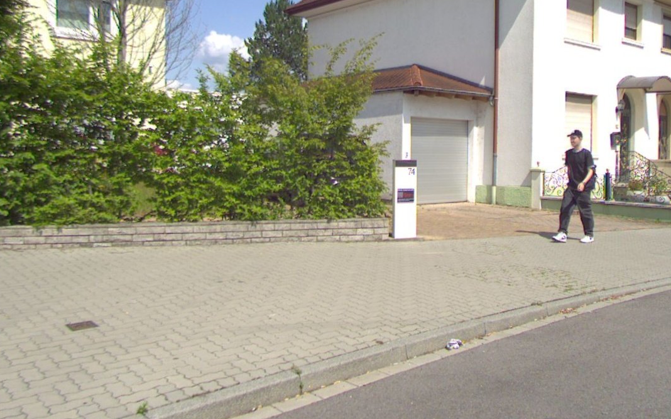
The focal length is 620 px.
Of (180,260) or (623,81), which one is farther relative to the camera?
(623,81)

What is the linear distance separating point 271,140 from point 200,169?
111 cm

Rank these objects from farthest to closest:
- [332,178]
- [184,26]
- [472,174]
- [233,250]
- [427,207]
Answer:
[472,174]
[427,207]
[184,26]
[332,178]
[233,250]

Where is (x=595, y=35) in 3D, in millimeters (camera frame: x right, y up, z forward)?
(7232, 4645, 16828)

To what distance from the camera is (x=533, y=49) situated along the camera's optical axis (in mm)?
15000

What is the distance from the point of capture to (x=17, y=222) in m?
8.34

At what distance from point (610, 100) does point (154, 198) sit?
13.7 meters

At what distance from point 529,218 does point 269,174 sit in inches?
245

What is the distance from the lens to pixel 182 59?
12.8 meters

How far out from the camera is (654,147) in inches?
753

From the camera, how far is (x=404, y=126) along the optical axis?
14827 millimetres

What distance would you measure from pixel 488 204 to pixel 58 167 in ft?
34.9

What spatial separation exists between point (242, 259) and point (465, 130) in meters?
10.4

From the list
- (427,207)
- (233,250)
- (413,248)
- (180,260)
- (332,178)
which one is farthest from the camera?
(427,207)

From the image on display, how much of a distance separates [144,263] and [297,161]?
2.86 metres

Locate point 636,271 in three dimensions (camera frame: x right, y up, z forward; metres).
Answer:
(3.82, -0.76, 7.87)

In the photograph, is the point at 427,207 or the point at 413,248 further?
the point at 427,207

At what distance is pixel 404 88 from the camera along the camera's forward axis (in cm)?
1474

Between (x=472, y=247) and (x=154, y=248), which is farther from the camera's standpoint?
(x=472, y=247)

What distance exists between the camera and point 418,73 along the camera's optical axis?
15.5 m

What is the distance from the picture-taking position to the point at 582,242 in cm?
975

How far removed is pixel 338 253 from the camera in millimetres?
8066

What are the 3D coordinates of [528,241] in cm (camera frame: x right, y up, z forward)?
(303, -48, 972)
